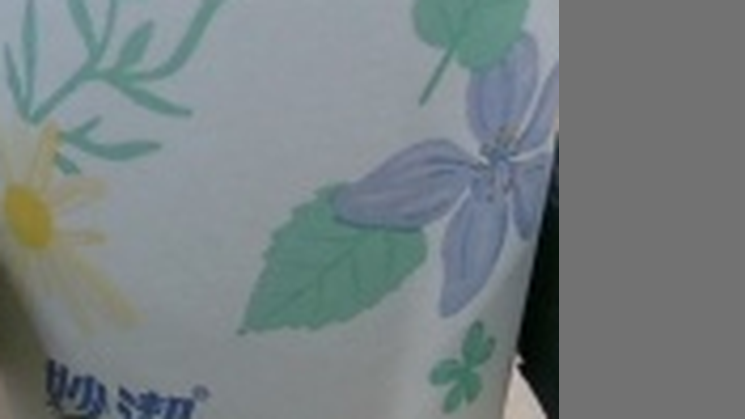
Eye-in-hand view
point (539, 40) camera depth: 0.071 metres.
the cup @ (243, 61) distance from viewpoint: 0.063 metres.
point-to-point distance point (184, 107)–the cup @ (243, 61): 0.005 metres.
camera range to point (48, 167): 0.069 metres.
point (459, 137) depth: 0.070 metres.
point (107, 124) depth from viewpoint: 0.066 metres.
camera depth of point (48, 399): 0.083 metres.
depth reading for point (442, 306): 0.078 metres.
